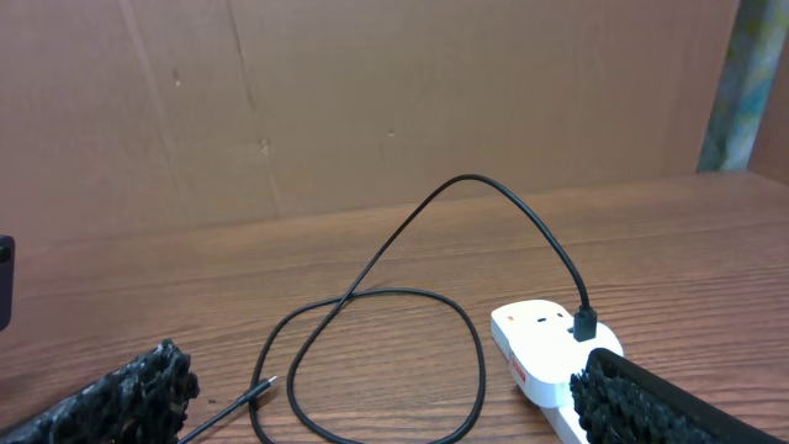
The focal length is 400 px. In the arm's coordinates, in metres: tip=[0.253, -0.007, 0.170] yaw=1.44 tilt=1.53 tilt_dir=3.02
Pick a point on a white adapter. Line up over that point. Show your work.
White adapter: pixel (546, 355)
Going straight down, the gripper lands: below the picture
Gap right in the picture: about 0.086 m
Gap up in the picture: about 0.123 m
Picture right, in the arm's axes = (cos(yaw), sin(yaw)) = (cos(1.44), sin(1.44)) = (0.130, 0.991)
Picture up, in the arm's axes = (-sin(yaw), cos(yaw)) = (-0.991, 0.130)
Move = gap right * picture right + gap up * picture up = 0.086 * (0.130, 0.991) + 0.123 * (-0.991, 0.130) = (-0.111, 0.101) m
Target = tip + move = (0.253, -0.007) + (-0.111, 0.101) = (0.142, 0.094) m
Length of the move = sqrt((-0.111)^2 + 0.101^2) = 0.150 m
Already lined up (within 0.02 m)? 0.150 >= 0.02, so no
